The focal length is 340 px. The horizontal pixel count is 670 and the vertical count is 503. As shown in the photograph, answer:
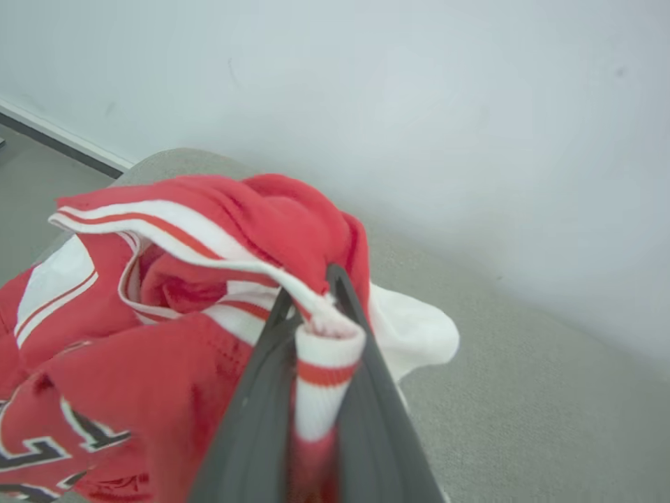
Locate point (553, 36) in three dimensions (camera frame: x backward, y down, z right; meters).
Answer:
(-0.363, -0.223, 0.226)

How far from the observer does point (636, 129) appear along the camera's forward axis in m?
0.413

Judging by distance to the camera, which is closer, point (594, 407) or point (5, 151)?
point (594, 407)

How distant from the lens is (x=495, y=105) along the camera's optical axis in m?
0.421

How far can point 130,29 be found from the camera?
0.412 metres

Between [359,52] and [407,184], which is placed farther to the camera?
[407,184]

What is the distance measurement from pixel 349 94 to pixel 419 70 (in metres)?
0.088

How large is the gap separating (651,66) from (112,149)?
0.741 meters

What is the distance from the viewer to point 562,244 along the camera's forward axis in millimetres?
554

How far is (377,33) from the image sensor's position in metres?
0.385

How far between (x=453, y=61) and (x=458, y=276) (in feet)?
0.845

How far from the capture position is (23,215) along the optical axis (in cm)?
56.3

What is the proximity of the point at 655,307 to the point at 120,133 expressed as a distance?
97.4 centimetres

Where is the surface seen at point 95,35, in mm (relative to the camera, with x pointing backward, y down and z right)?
(-421, -287, -317)

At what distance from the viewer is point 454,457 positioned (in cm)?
29.9

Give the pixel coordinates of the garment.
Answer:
(142, 349)

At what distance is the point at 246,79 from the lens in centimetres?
44.1

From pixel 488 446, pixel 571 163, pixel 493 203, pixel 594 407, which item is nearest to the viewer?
pixel 488 446
